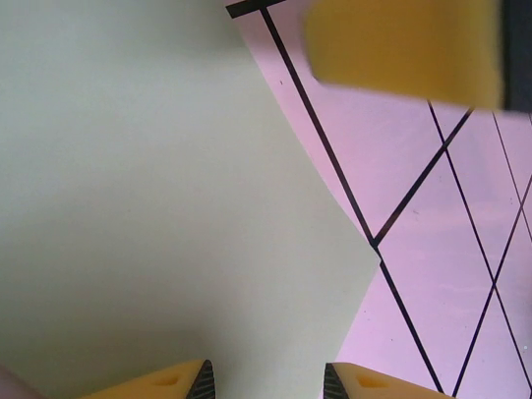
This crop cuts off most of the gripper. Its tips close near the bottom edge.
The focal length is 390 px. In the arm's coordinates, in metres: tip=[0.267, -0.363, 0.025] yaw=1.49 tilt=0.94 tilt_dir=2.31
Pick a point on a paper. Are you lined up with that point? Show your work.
Paper: at (147, 223)
Going straight down, the gripper lands at: (226, 370)
Offset right in the picture ~ -0.025 m
Offset up in the picture ~ 0.037 m
Picture right, in the arm's axes = (cos(yaw), sin(yaw)) = (cos(1.49), sin(1.49)) = (0.081, 0.997)
Picture up, in the arm's axes = (-sin(yaw), cos(yaw)) = (-0.997, 0.081)
Move = offset right * picture right + offset up * picture up = -0.025 * (0.081, 0.997) + 0.037 * (-0.997, 0.081) = (-0.039, -0.022) m
New position = tip + move = (0.267, -0.363) + (-0.039, -0.022) = (0.228, -0.385) m
Distance to move = sqrt((-0.039)**2 + (-0.022)**2) = 0.045 m
Lined up (within 0.02 m)? 0.045 >= 0.02, so no
